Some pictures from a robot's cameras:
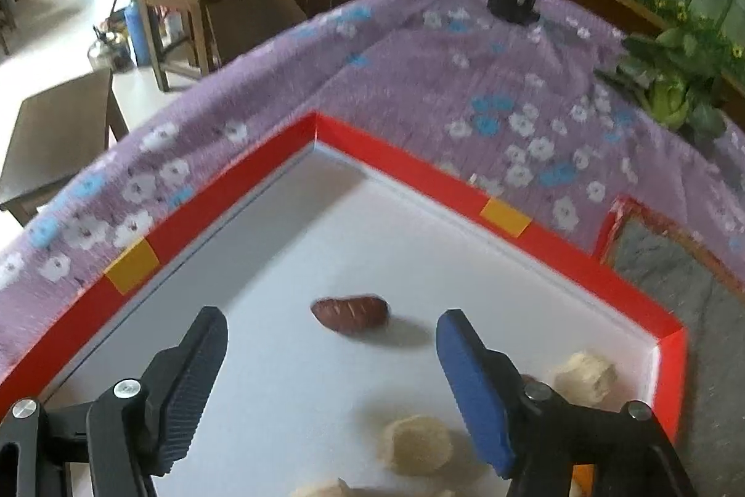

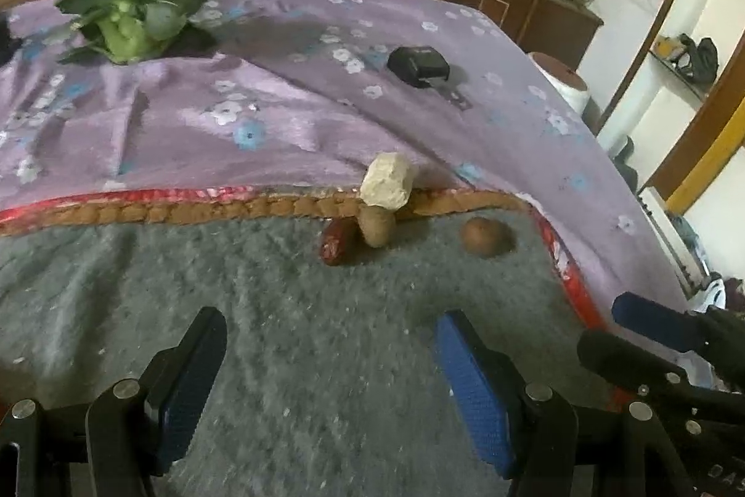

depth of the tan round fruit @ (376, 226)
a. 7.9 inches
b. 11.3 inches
a
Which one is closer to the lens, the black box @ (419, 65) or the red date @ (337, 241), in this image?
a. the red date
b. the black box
a
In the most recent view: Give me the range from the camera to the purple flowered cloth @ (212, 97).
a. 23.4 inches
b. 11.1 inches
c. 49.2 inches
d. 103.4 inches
b
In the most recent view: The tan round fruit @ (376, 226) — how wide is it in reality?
0.8 inches
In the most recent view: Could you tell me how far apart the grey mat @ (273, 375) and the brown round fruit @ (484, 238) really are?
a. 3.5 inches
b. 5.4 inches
b
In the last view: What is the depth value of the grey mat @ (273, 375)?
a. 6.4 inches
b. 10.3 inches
a
